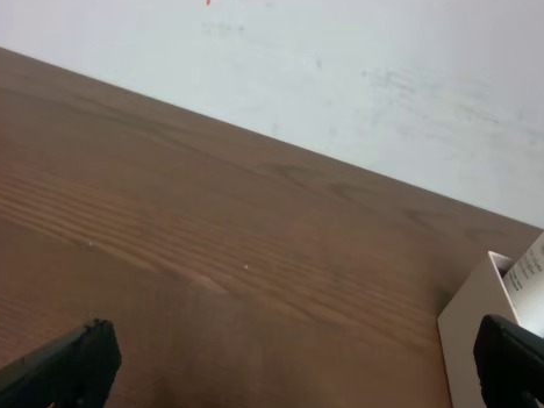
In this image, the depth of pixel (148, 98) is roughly 61 cm.
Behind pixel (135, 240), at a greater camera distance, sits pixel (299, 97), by 23 cm.
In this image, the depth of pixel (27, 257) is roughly 30 cm.
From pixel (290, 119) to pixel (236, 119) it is 9 cm.
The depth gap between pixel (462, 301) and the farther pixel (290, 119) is 27 cm.
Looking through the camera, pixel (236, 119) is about 61 cm away.
